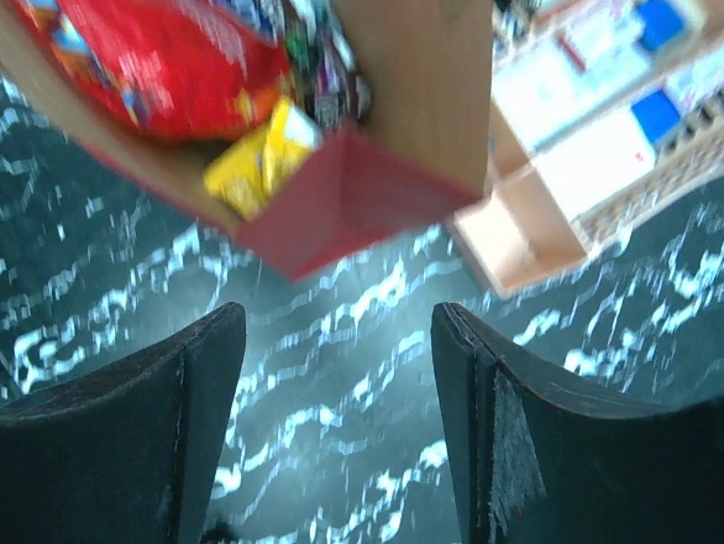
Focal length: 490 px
Taken left-right from the claw, the yellow packet seen at (234, 177) is located 83 mm left.
The yellow packet seen at (234, 177) lies ahead of the gripper tips, along the gripper axis, by 183 mm.
The distance from the camera to the chip bag seen at (176, 68) is 261 mm.
Centering the tool tip on the chip bag seen at (176, 68) calls for a sideways translation of 91 mm left.
